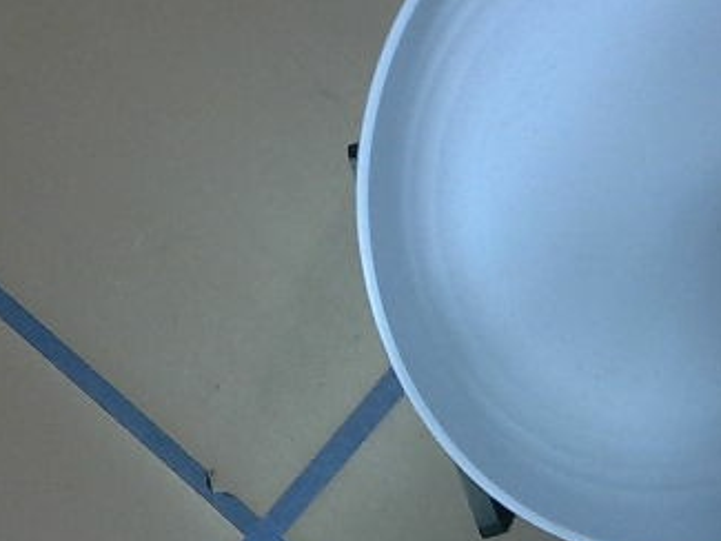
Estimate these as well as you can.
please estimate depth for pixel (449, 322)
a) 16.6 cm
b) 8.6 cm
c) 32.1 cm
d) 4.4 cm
c
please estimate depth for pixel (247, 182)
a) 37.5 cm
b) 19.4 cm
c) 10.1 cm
a
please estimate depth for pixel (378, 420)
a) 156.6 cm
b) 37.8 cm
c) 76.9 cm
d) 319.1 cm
b
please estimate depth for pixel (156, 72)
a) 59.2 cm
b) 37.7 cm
b
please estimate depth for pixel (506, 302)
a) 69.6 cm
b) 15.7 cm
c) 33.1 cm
c
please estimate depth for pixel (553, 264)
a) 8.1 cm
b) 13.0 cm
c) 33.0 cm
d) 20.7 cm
c
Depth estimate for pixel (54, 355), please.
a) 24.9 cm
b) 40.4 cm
b
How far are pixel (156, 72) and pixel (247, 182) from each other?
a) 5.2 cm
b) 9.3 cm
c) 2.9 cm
a
